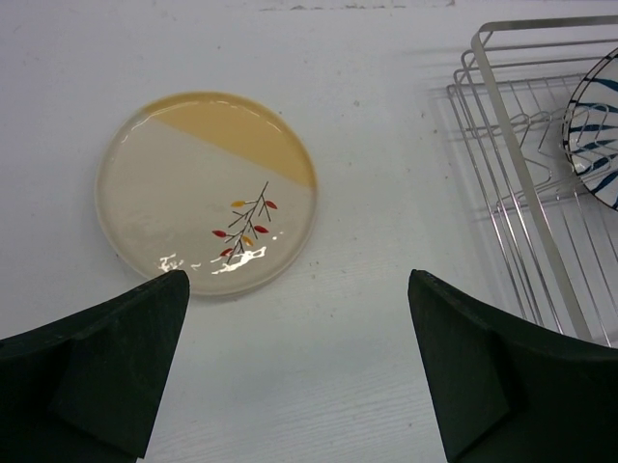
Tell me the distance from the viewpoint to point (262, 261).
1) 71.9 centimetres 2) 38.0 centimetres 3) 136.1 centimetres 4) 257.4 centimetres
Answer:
2) 38.0 centimetres
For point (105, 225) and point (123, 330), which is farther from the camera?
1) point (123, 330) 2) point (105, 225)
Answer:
2) point (105, 225)
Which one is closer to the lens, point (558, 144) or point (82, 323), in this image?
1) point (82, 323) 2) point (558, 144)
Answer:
1) point (82, 323)
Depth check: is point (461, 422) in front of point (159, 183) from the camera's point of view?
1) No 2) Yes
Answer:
2) Yes
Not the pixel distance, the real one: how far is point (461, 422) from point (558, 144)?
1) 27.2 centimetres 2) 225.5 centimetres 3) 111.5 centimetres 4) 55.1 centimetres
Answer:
4) 55.1 centimetres
